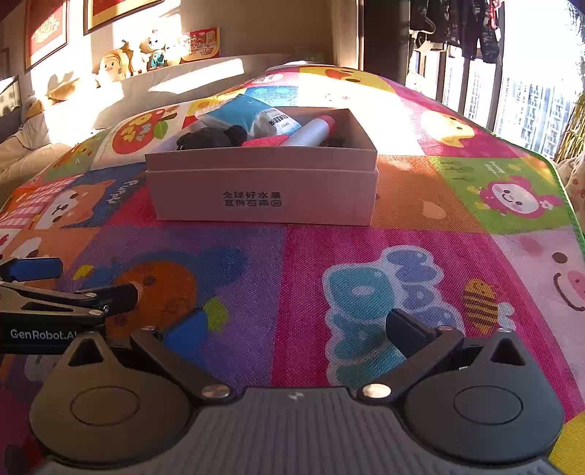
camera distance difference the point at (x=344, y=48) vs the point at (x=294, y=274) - 70.9 cm
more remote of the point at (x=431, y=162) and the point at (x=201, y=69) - the point at (x=201, y=69)
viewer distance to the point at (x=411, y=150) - 37.6 cm
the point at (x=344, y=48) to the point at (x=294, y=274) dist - 111.4 cm
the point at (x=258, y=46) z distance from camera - 123.2 cm
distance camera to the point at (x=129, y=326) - 14.5 cm
